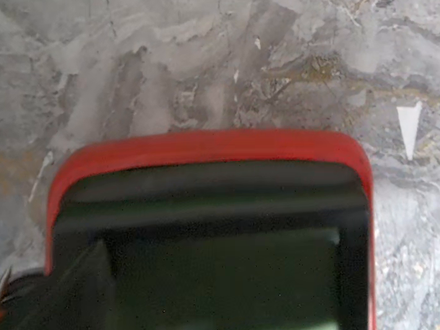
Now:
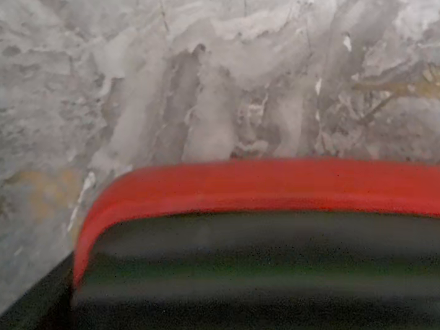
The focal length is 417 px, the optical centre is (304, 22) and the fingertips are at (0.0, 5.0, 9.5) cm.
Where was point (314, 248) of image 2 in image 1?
[228, 185]
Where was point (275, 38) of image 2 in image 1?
[202, 41]
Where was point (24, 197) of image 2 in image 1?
out of view
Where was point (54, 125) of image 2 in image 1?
[16, 115]
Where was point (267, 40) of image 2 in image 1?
[196, 42]
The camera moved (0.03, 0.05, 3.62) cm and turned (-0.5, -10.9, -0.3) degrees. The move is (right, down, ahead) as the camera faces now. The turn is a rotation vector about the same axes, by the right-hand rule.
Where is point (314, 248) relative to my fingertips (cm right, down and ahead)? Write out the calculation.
In image 1: (228, 185)
Lens distortion: small
Without the rotation = (228, 185) rotated by (0.5, 10.9, 0.3) degrees = (307, 178)
Shift in y = 178 - 248 = -70 px
Pixels from centre = 178 - 22 = 156 px
Depth = (focal length · move down - pixels from centre · move ahead) / shift = (417 · 0.05 - 156 · 3.62) / (-70) = (20.85 - 564.72) / (-70) = -543.87 / (-70) = 7.8 cm
Right of the camera ≈ 0.2 cm
Down from the camera ≈ 3.9 cm
From the fingertips = (right, down, depth) - fingertips = (0.2, 3.9, 7.8) - (0.0, 5.0, 9.5) = (0.2, -1.1, -1.7) cm
Between the fingers? maybe
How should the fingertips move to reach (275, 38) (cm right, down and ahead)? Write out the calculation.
In image 1: (202, 41)
Lens distortion: small
Without the rotation = (202, 41) rotated by (0.5, 10.9, 0.3) degrees = (283, 37)
Shift in x = 283 - 275 = 8 px, too small to triangulate
Depth by eye ≈ 10.2 cm
Right of the camera = (x - centre x) · depth / focal length = (275 - 304) · 10.2 / 417 = -0.7 cm
Down from the camera = (y - centre y) · depth / focal length = (38 - 22) · 10.2 / 417 = 0.4 cm
From the fingertips = (right, down, depth) - fingertips = (-0.7, 0.4, 10.2) - (0.0, 5.0, 9.5) = (-0.7, -4.6, 0.7) cm
Between the fingers? no
